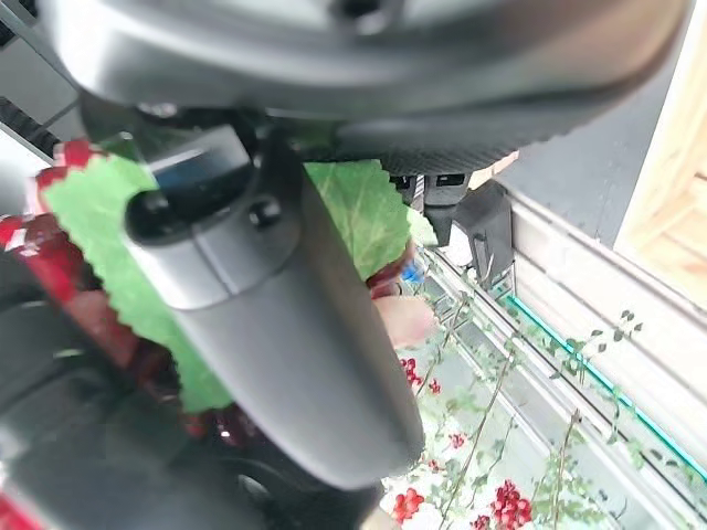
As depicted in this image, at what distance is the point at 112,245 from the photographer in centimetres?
6.1

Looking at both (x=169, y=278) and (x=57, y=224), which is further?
(x=57, y=224)

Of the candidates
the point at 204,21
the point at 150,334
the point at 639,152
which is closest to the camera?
the point at 204,21

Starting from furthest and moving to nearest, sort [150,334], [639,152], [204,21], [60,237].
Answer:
[639,152], [60,237], [150,334], [204,21]

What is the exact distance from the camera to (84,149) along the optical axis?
9.2 cm

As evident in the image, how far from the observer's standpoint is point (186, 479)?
0.065 metres

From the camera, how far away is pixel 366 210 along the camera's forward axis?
7.4cm

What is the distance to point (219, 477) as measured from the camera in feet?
0.233

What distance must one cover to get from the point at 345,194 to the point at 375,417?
0.044 meters

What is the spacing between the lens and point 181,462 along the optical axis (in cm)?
6.6

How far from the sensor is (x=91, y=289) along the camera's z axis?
0.294 ft

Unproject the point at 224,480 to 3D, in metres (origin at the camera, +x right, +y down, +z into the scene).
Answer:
(-0.027, 0.044, 0.072)

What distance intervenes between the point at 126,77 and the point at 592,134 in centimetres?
73.3

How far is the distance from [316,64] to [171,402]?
7.1cm

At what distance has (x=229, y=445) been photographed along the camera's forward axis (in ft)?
0.265

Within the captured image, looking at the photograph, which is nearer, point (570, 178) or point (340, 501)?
point (340, 501)

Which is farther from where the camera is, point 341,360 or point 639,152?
point 639,152

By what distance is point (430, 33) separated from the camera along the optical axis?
4.1 centimetres

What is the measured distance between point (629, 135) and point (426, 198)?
0.592 m

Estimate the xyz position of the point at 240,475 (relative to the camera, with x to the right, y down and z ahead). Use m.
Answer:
(-0.026, 0.046, 0.078)

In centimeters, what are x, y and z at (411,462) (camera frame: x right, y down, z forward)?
(1.2, 3.6, 6.4)

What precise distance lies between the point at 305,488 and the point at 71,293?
8.0cm

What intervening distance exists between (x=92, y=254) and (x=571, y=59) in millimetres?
84
